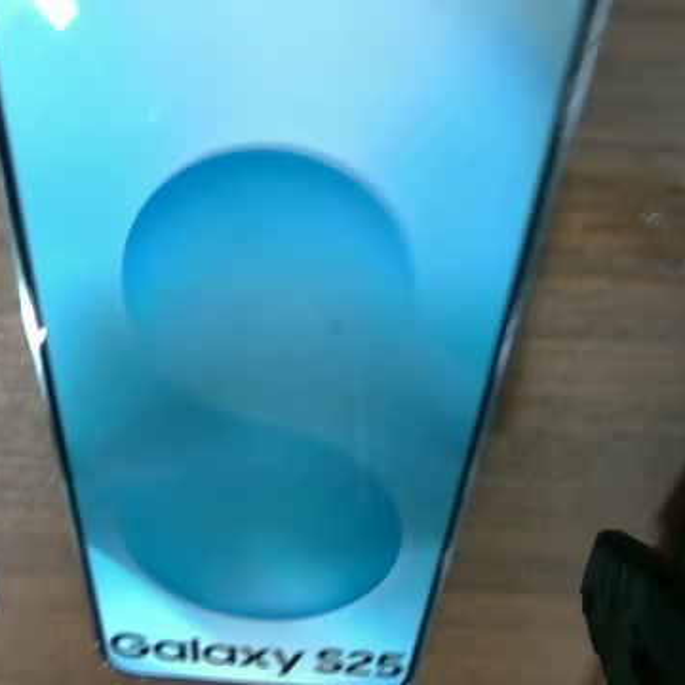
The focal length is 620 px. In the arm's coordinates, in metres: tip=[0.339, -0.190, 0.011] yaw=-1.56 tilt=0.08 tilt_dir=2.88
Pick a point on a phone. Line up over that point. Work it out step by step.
Phone: at (278, 158)
Going straight down, the gripper lands at: (290, 501)
Gap right in the picture ≈ -0.001 m
Gap up in the picture ≈ 0.058 m
Picture right, in the arm's axes = (cos(yaw), sin(yaw)) = (cos(-1.56), sin(-1.56)) = (0.011, -1.000)
Picture up, in the arm's axes = (-sin(yaw), cos(yaw)) = (1.000, 0.011)
Move = gap right · picture right + gap up · picture up = -0.001 · (0.011, -1.000) + 0.058 · (1.000, 0.011) = (0.058, 0.002) m
New position = tip + move = (0.339, -0.190) + (0.058, 0.002) = (0.397, -0.188) m
Length of the move = √(0.058² + 0.002²) = 0.058 m
Lined up before moving (within 0.02 m)? 0.058 ≥ 0.02, so no
